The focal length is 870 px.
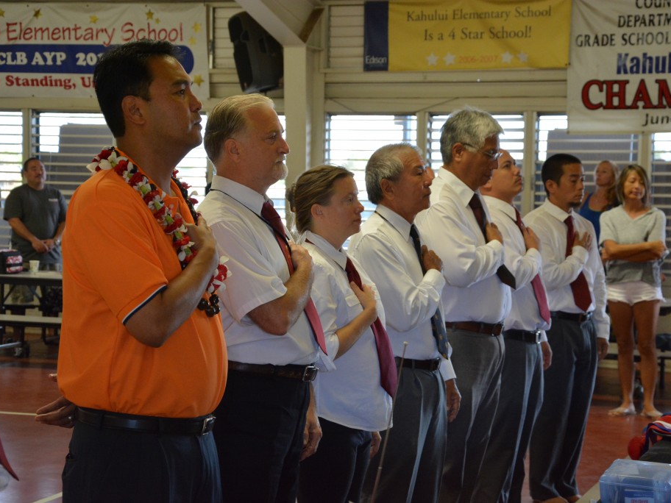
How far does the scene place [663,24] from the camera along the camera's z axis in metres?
8.18

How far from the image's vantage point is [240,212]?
93.7 inches

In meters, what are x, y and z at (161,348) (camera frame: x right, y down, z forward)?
(-0.35, 0.20, 1.75)

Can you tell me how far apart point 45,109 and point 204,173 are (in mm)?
2039

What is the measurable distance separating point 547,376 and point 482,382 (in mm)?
1028

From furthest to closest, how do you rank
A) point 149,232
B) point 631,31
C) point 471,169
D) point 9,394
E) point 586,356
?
point 631,31
point 9,394
point 586,356
point 471,169
point 149,232

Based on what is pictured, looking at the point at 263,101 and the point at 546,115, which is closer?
the point at 263,101

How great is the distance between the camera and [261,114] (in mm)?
2446

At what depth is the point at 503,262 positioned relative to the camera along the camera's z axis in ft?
12.2

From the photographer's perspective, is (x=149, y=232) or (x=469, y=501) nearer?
(x=149, y=232)

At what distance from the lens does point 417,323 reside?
3.04 m

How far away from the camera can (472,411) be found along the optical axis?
11.8 feet

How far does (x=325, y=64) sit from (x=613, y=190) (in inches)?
133

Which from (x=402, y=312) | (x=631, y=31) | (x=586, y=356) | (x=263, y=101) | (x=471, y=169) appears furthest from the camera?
(x=631, y=31)

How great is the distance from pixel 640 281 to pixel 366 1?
4.16 meters

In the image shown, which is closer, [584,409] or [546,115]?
[584,409]

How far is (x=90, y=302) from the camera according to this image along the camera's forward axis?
1.74 meters

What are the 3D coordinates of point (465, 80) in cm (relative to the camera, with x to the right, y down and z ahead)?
(133, -175, 890)

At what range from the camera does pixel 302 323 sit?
2367 mm

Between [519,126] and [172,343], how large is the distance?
7580mm

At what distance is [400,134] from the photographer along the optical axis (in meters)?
9.29

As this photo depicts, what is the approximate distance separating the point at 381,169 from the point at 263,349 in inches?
49.3

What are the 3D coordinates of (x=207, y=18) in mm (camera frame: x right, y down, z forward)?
(-1396, -2532, 9479)
